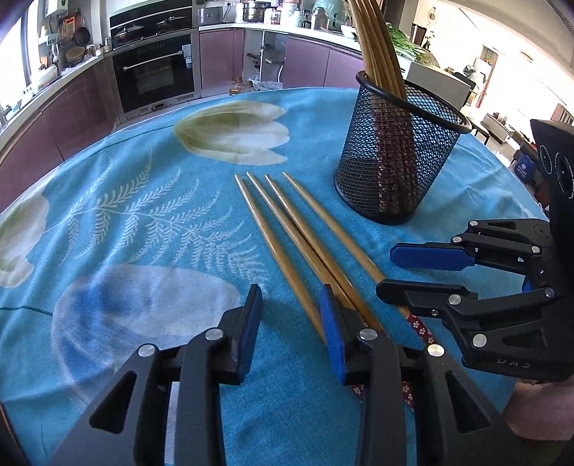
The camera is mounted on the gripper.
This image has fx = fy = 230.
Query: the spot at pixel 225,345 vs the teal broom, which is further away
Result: The camera can't see the teal broom from here.
Query: Compare the depth of the spot at pixel 398,265 and the spot at pixel 410,316; which is closer to the camera?
Result: the spot at pixel 410,316
Query: Find an oven and give the pixel.
Result: 154,72
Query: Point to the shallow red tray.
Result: I can't tell, because I don't see any shallow red tray.
